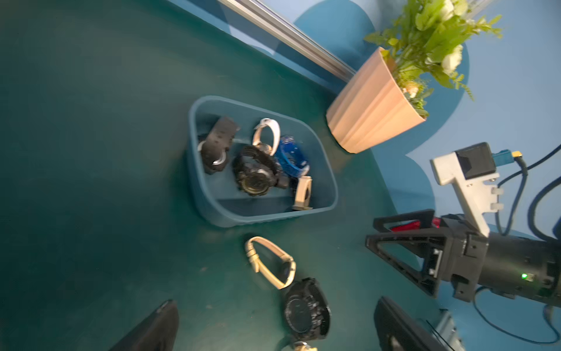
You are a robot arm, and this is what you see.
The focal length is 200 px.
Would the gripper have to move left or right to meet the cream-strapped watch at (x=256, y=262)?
left
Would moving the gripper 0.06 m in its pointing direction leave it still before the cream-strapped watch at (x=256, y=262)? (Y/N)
Y
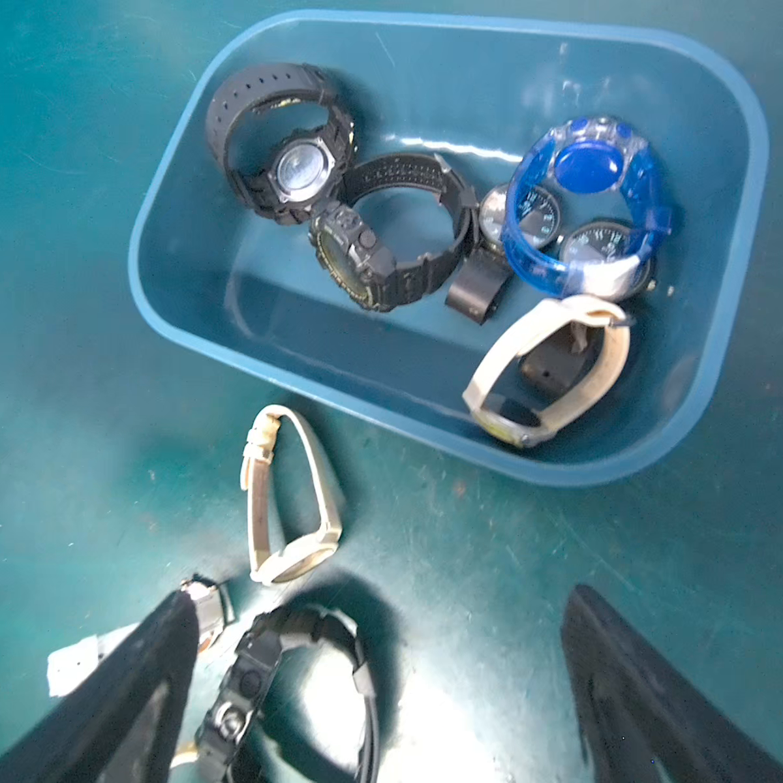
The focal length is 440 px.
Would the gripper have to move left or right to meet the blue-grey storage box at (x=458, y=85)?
right
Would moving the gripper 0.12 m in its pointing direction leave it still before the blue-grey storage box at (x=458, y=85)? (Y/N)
Y
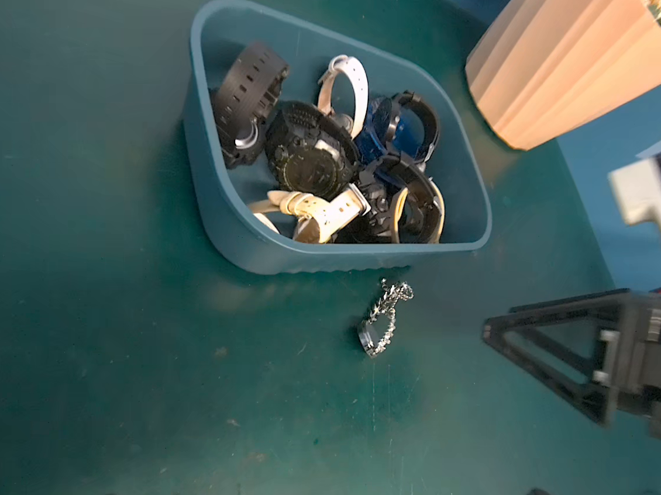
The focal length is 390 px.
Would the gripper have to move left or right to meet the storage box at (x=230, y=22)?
left
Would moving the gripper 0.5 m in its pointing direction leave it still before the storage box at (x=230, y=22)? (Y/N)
N
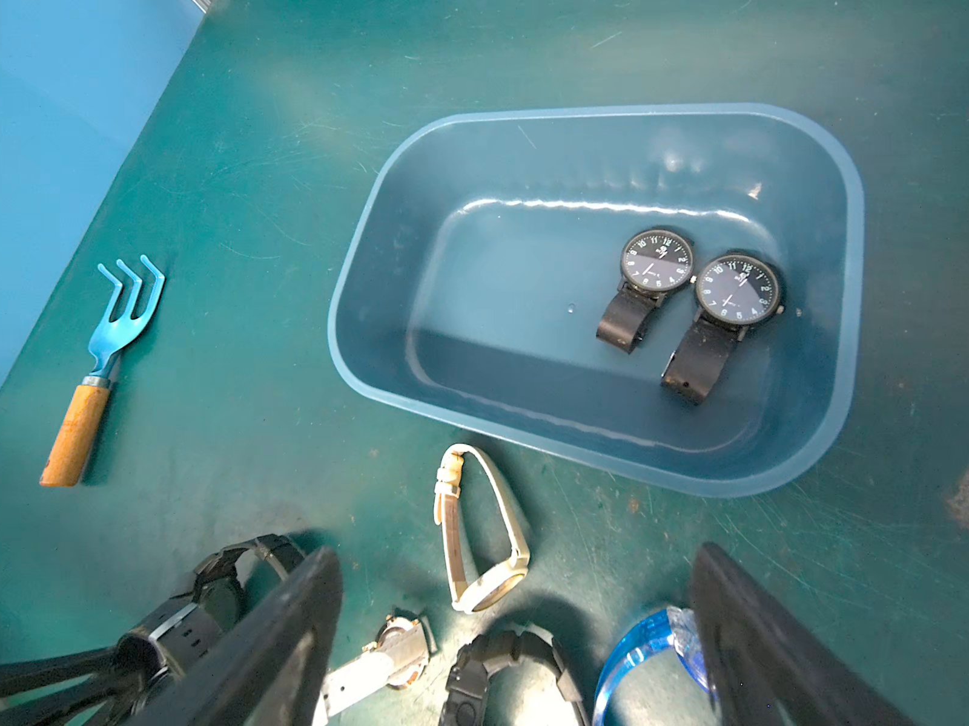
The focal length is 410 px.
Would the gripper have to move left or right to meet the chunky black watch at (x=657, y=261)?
right
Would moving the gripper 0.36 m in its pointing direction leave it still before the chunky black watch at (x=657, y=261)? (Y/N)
N
